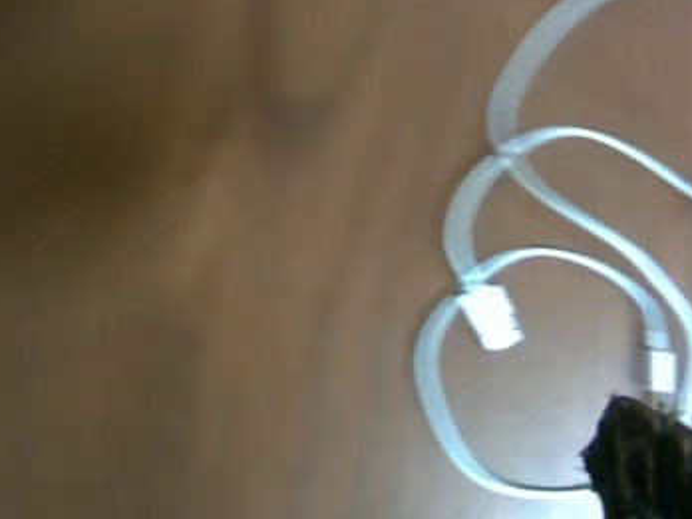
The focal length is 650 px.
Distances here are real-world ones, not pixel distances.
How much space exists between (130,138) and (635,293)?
23.5cm

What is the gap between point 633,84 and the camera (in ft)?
0.96

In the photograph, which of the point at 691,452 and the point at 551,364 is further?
the point at 551,364

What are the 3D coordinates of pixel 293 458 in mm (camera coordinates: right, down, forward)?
(-24, 89, 290)

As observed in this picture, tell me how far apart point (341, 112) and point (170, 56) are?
86 millimetres

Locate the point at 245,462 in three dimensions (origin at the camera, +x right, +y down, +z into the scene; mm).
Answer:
(-46, 91, 290)

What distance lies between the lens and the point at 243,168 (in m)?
0.29

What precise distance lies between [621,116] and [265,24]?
163mm

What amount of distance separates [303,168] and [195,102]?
0.197ft

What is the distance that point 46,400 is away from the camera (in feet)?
0.96

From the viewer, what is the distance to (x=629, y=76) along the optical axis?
0.29 m

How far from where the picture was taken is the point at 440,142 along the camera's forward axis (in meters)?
0.29

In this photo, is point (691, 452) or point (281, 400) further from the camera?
point (281, 400)

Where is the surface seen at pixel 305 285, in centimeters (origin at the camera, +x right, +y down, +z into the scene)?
(-1.9, 1.2, 29.2)

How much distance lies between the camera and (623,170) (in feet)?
0.96

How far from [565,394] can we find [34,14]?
304 mm

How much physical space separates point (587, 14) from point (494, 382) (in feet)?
0.54

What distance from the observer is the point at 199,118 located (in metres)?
0.29

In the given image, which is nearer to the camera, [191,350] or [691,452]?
[691,452]

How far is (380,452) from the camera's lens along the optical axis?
0.29 metres

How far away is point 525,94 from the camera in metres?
0.29
